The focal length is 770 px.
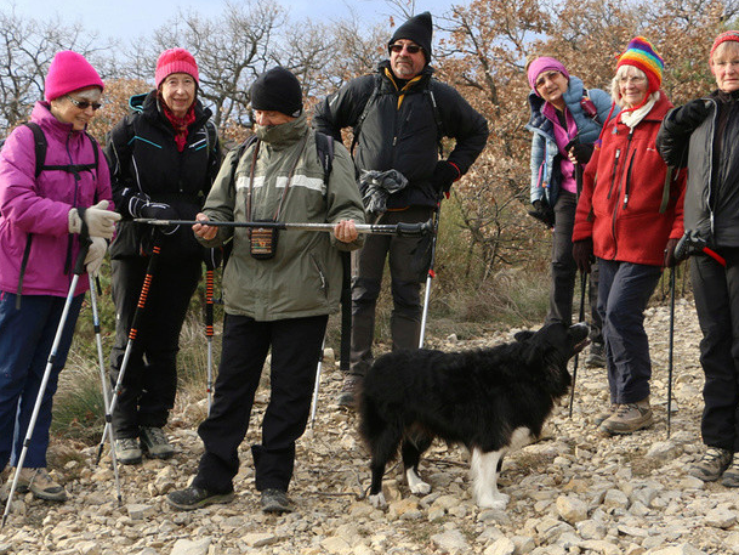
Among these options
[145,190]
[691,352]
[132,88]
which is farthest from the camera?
[132,88]

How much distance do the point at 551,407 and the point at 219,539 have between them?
180 cm

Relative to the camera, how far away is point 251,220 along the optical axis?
4011mm

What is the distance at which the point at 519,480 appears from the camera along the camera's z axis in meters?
4.31

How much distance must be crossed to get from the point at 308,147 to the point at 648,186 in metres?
2.07

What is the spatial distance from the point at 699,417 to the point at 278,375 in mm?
2927

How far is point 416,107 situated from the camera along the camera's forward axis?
512 cm

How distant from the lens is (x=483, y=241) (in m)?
10.5

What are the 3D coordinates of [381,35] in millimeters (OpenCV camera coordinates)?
(302, -5959, 18890)

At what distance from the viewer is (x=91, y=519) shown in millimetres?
4132

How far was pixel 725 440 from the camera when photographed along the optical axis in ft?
13.5

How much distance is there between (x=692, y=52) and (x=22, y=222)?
12.2 metres

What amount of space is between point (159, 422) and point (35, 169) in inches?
69.6

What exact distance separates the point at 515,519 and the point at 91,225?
260 cm

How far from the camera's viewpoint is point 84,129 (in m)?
4.33

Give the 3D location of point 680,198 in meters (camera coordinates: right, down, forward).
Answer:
(1.86, -0.47, 4.57)

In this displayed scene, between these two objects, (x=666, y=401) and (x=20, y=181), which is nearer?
(x=20, y=181)

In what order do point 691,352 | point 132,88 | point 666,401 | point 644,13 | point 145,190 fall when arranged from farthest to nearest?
point 132,88
point 644,13
point 691,352
point 666,401
point 145,190

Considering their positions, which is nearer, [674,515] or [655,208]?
[674,515]

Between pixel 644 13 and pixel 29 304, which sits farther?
pixel 644 13

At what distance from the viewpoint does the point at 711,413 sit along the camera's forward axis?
163 inches

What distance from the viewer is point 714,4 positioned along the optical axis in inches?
554

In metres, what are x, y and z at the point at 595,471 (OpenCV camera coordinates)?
(1.28, 1.10, 4.36)
